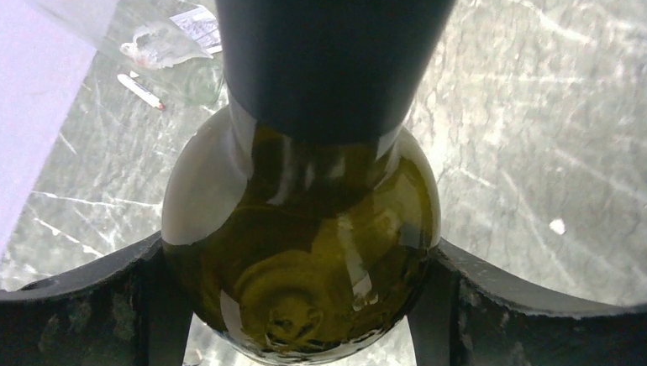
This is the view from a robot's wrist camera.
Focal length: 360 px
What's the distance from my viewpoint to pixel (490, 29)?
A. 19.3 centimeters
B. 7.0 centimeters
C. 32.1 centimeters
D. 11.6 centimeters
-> C.
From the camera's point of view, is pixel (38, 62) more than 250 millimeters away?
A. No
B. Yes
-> B.
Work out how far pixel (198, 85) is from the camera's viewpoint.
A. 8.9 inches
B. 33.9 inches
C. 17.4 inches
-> C.
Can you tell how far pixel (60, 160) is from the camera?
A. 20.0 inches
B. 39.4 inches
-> A.
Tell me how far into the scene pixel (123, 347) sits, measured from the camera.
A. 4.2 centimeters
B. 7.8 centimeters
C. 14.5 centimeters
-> B.
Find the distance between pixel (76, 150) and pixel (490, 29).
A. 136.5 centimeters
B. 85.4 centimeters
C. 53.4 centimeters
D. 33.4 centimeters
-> C.
